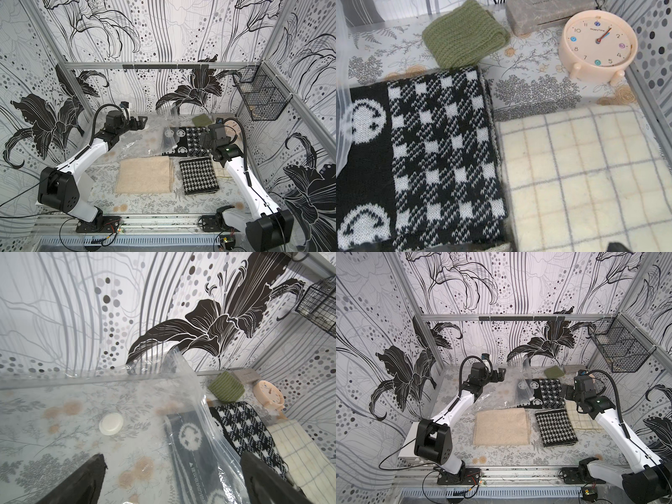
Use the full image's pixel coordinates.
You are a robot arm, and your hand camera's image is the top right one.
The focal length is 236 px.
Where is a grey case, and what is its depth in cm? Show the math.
Position in the image: (548, 6)
Edge pixels: (507, 17), (595, 1)
Size in the image = √((595 - 507)² + (17 - 1)²) = 89 px
True size ≈ 16.8 cm
Depth = focal length × true size / size in the image = 236 × 16.8 / 89 = 44.5 cm
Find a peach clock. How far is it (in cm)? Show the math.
Position in the image: (598, 50)
Edge pixels: (561, 38), (635, 56)
Size in the image = √((635 - 561)² + (56 - 38)²) = 76 px
True size ≈ 12.5 cm
Depth = focal length × true size / size in the image = 236 × 12.5 / 76 = 38.8 cm
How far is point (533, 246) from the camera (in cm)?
27.3
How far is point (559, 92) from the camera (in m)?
0.401
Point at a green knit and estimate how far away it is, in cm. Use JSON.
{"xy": [467, 33], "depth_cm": 39.9}
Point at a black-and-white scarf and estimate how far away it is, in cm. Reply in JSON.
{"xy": [433, 158], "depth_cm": 31.7}
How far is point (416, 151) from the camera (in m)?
0.319
